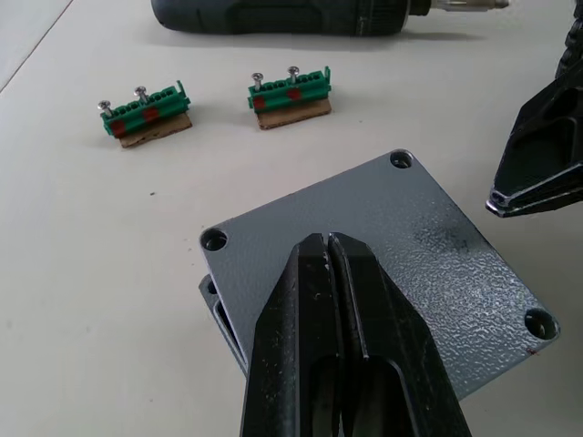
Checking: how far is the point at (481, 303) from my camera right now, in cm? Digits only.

9.7

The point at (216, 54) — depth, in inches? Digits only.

9.6

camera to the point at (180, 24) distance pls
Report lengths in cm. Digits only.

24.4

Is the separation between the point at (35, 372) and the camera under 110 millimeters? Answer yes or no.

no

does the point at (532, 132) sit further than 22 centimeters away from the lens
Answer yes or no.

no

